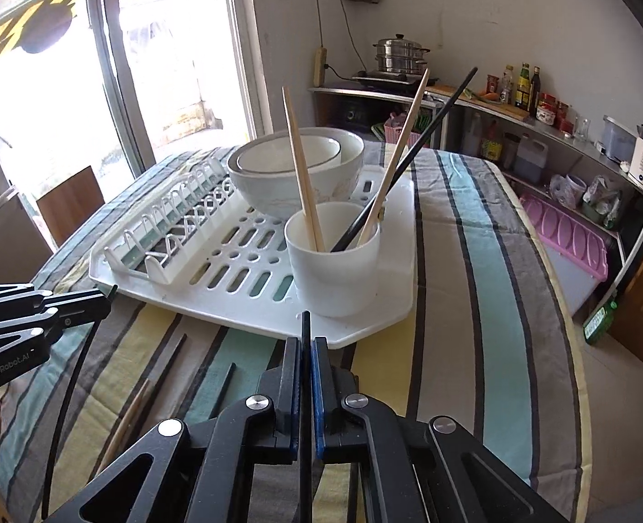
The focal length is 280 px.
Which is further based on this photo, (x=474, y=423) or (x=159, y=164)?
(x=159, y=164)

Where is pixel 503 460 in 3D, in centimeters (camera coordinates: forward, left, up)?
(12.4, -12.7, -13.0)

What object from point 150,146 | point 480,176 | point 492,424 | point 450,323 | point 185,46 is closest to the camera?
point 492,424

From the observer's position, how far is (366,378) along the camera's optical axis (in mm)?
185

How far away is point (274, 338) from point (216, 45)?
6.438 feet

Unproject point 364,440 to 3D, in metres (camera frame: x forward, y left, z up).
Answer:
(0.065, -0.012, -0.048)

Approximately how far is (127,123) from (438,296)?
128.9 cm

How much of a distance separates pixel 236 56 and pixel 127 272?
4.402 ft

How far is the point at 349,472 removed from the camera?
136 mm

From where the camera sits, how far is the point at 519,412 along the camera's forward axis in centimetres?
14.7

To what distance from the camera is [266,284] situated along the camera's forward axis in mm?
246

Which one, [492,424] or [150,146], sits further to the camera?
[150,146]

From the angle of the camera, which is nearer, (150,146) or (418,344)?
(418,344)

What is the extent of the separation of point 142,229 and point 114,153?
102.8 cm

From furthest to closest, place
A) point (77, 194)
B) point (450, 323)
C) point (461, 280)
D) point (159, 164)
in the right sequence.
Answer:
point (77, 194), point (159, 164), point (461, 280), point (450, 323)

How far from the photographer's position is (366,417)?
70 millimetres

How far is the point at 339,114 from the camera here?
1.480 metres

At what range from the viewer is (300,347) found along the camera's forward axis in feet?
0.366

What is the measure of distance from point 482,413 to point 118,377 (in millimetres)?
293

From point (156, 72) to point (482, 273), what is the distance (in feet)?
7.599

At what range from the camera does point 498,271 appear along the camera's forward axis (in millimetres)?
253

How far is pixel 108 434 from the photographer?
141mm

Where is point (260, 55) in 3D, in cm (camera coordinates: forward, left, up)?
(106.2, 27.2, 99.3)
